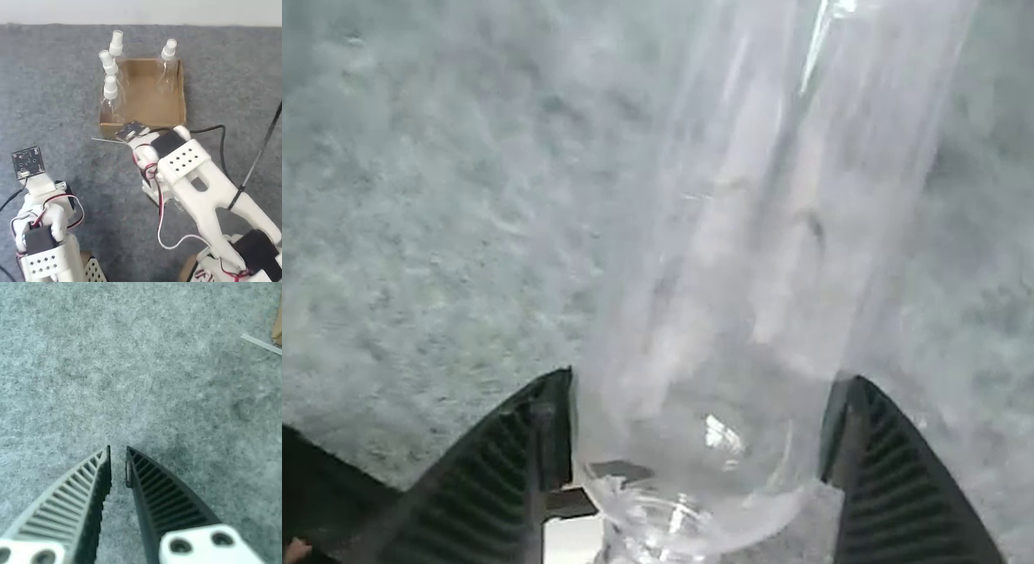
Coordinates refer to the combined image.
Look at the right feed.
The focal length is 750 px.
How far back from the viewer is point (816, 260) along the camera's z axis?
15.4cm

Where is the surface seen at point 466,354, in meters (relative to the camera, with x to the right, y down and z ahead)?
(-0.050, 0.019, 0.200)

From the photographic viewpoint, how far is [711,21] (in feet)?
0.45

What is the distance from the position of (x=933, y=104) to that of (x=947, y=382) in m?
0.08

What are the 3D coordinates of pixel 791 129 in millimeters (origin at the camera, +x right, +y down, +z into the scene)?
(25, -29, 142)

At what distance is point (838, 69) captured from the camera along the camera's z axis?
13.7 centimetres

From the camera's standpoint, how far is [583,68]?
0.508 feet

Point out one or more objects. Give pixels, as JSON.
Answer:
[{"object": "clear bottle", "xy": [787, 212]}]

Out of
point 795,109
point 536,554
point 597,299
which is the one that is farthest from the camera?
point 597,299

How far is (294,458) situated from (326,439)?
0.01 meters

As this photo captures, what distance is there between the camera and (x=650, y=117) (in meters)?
0.16

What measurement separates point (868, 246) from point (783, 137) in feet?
0.12

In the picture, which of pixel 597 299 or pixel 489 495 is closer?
pixel 489 495

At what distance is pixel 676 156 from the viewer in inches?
5.95

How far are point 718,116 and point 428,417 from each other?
0.407ft

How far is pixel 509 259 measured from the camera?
0.599ft

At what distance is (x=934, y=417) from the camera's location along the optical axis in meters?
0.20
